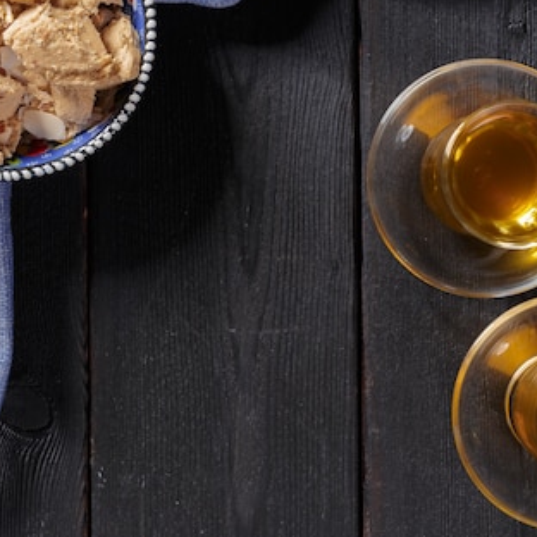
**Question:** Tell me the distance from the viewpoint to the glass saucer @ (x=419, y=217).
**Answer:** approx. 0.74 m

